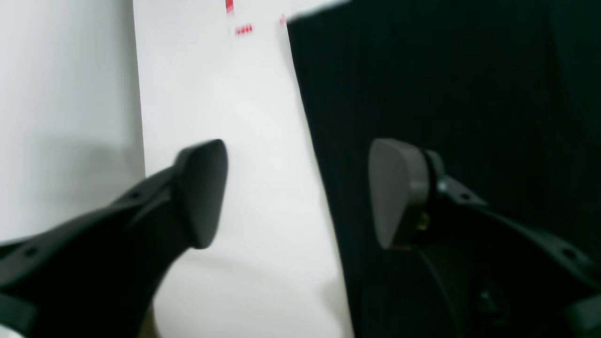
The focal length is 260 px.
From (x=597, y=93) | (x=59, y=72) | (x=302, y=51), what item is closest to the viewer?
(x=597, y=93)

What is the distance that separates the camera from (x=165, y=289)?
0.321 m

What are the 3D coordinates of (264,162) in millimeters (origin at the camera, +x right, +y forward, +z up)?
(-43, 266, 10)

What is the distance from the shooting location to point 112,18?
38.2cm

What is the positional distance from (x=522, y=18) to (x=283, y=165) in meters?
0.219

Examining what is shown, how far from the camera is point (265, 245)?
0.268 metres

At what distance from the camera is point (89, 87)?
15.11 inches

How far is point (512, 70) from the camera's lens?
18.1cm

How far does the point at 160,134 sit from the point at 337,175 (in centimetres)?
23.3

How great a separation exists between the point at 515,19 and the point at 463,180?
0.120 metres

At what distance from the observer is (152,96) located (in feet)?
1.076

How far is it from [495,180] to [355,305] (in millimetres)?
157

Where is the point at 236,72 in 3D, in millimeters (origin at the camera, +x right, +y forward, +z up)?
(-75, 276, 108)

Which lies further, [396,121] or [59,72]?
[59,72]

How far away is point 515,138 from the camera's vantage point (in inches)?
7.21

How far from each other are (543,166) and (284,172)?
0.206m

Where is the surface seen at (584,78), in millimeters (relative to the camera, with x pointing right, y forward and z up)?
(187, 166, 63)

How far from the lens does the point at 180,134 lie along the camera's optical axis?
309mm

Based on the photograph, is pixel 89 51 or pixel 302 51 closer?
pixel 302 51

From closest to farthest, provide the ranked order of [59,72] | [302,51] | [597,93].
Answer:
1. [597,93]
2. [302,51]
3. [59,72]

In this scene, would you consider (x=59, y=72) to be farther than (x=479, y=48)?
Yes

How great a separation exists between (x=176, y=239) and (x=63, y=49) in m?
0.455

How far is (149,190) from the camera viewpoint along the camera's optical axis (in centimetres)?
7.7
